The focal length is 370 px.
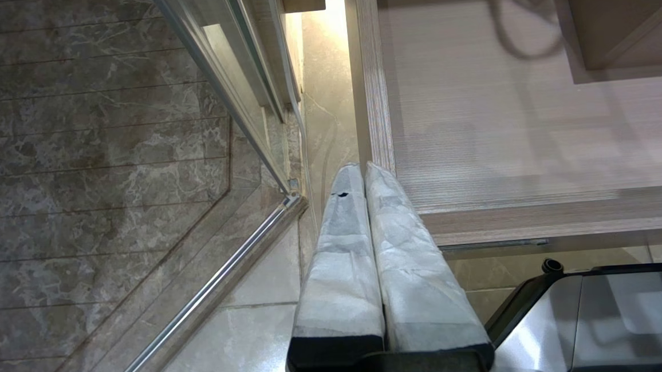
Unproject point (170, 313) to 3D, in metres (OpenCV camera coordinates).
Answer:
(-0.243, 0.195, 0.562)

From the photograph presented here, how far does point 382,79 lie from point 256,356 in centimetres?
46.2

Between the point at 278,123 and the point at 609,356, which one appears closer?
the point at 609,356

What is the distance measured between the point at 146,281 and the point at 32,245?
204 millimetres

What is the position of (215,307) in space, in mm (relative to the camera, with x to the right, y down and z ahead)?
(-180, 189, 575)

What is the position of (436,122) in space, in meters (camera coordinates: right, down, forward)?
(0.111, -0.068, 0.398)

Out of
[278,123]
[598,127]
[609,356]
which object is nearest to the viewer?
[609,356]

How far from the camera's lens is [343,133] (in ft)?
2.140

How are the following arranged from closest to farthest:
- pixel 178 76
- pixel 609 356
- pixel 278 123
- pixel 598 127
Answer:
pixel 609 356, pixel 598 127, pixel 278 123, pixel 178 76

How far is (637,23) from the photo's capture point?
0.337 metres

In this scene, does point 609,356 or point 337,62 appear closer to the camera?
point 609,356

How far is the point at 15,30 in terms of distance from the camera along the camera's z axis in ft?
2.364

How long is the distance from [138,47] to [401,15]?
0.520m

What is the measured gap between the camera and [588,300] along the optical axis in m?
0.362

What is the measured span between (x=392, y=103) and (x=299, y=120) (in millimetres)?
252

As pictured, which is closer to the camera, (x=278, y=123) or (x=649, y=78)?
(x=649, y=78)

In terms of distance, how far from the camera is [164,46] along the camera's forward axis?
2.292ft

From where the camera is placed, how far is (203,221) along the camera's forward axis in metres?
0.603

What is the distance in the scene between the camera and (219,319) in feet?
1.884

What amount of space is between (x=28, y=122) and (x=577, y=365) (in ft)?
2.882

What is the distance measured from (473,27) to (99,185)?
0.610 meters

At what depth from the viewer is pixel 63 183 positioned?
62.7cm

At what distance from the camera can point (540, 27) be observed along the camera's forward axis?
1.384 ft
